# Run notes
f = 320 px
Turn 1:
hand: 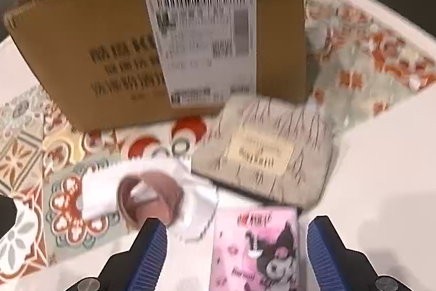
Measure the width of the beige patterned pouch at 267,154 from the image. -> Roughly 9.9 cm.
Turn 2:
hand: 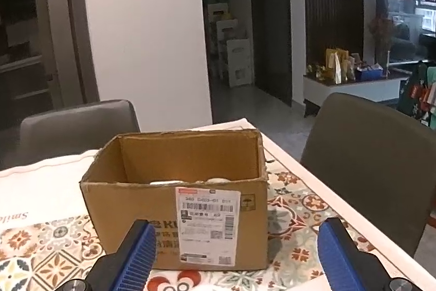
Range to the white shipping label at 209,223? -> Roughly 36.8 cm.
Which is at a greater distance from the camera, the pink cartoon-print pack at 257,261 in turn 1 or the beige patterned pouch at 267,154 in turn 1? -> The beige patterned pouch.
